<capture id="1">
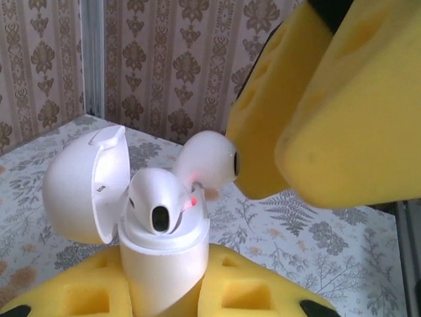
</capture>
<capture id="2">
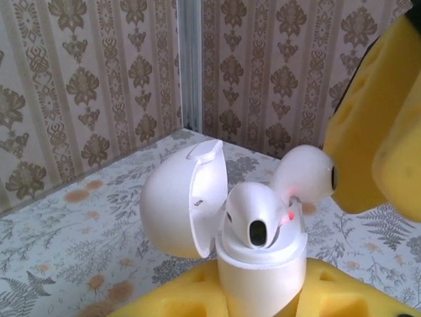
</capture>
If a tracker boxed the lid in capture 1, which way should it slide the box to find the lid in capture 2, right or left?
right

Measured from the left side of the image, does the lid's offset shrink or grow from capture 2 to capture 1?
shrink

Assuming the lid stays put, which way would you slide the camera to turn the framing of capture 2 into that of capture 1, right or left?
right

